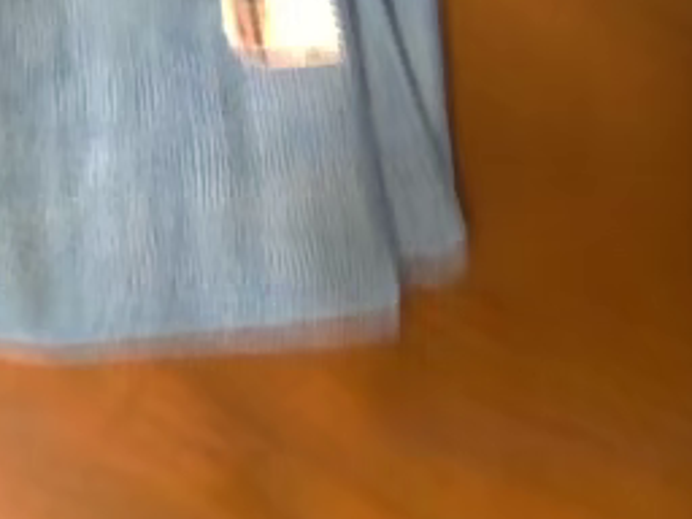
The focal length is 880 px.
How far back from the lens is the surface at <295, 225> (centimeters)?
Answer: 25.2 cm
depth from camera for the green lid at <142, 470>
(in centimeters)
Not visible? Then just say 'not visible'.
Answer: not visible
Given 13 cm, is the folded blue cloth at <117, 147> nearer the camera than that? (yes/no)
Not visible? Then just say 'not visible'.
Answer: No
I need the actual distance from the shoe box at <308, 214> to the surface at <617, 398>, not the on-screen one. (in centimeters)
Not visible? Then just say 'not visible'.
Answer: not visible
What distance is the surface at <147, 309> from the camera at (centimeters)?
Answer: 24.0 cm
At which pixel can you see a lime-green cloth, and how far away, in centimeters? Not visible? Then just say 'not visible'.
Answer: not visible
